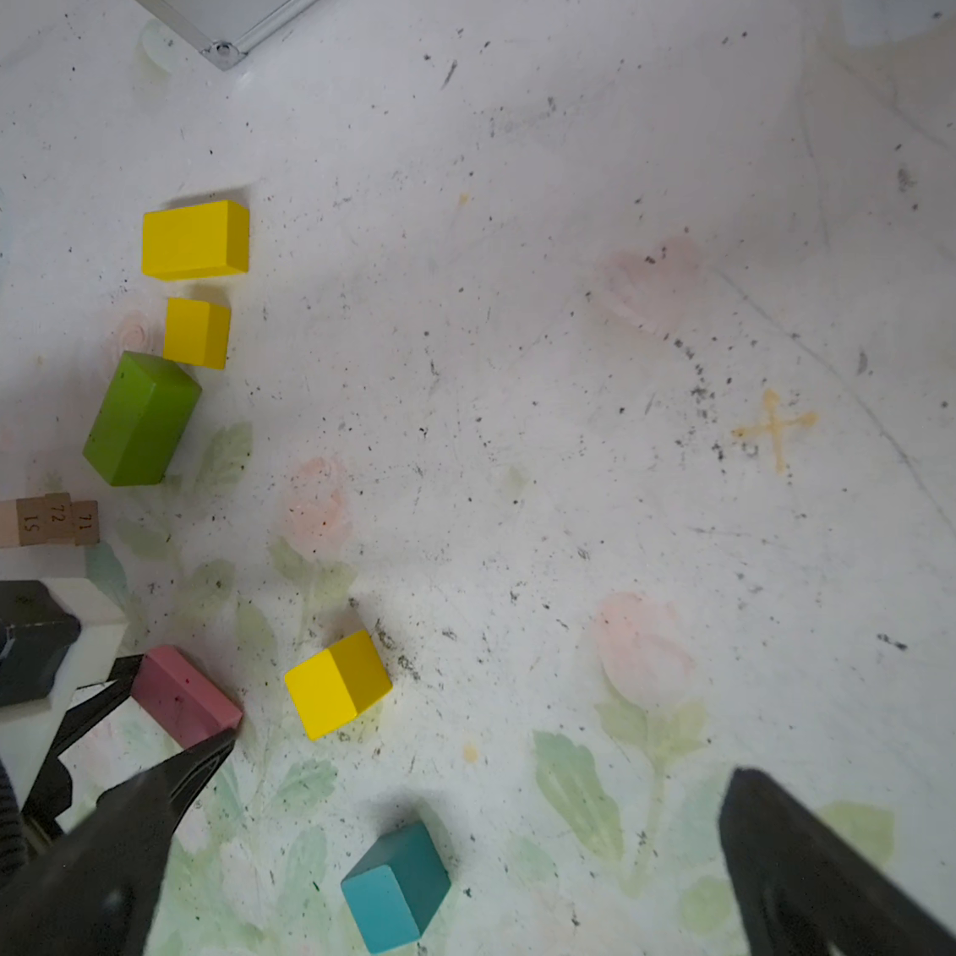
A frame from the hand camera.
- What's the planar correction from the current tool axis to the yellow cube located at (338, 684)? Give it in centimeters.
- It's 4.4 centimeters left and 9.3 centimeters down.
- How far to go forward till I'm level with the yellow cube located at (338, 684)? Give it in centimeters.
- Estimated 11.7 centimeters.
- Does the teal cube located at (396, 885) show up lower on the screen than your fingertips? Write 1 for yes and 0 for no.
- 1.
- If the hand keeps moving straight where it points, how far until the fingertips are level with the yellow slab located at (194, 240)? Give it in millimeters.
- Around 246 millimeters forward.
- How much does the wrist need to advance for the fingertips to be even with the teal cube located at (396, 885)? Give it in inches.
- About 3.0 inches.
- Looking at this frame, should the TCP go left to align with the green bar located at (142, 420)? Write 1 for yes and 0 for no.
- 1
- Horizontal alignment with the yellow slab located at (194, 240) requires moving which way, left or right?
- I'm going with left.
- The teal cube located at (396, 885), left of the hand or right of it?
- Looks like left.
